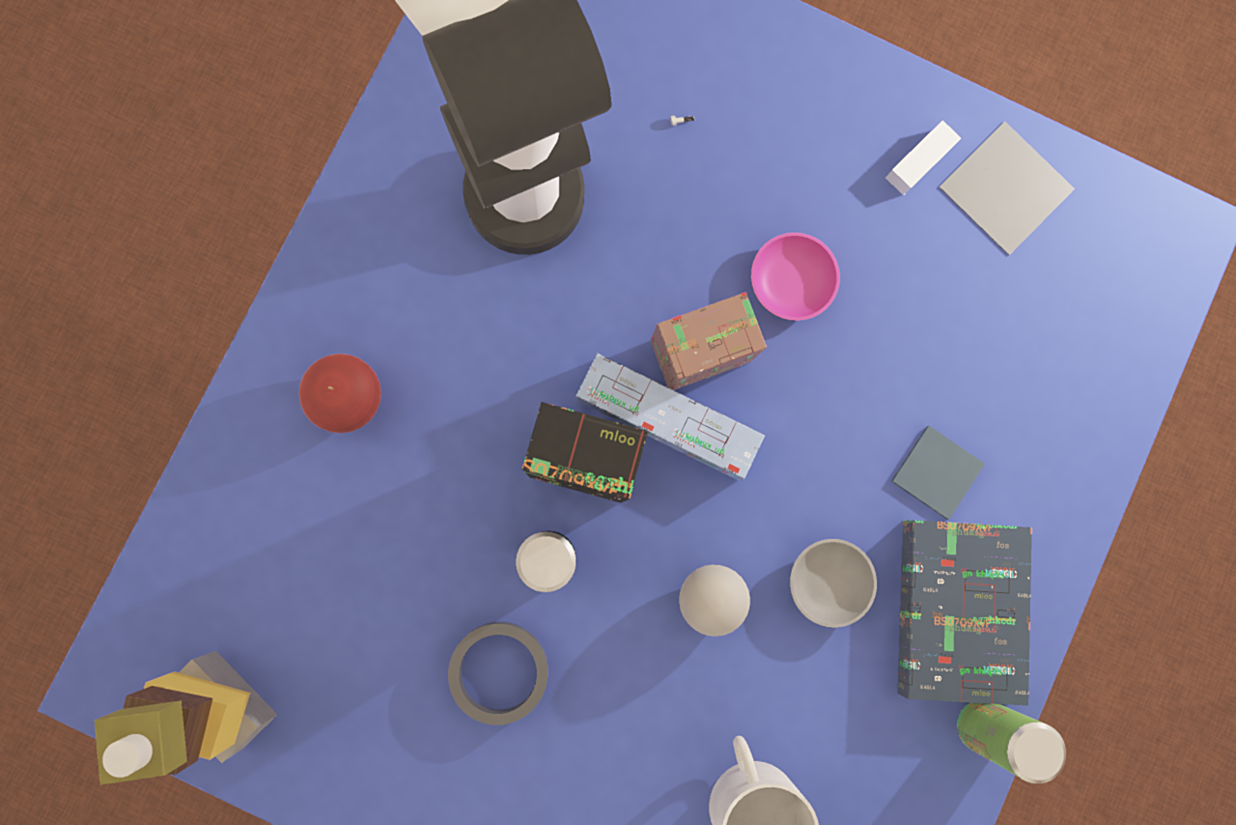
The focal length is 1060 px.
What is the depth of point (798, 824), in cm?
104.0
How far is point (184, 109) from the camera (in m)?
2.040
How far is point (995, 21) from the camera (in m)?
2.126
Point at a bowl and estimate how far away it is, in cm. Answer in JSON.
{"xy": [795, 276], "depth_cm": 111.1}
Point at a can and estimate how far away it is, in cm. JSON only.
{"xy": [546, 561], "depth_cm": 94.2}
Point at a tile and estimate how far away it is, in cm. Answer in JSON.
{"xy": [938, 472], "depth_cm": 109.3}
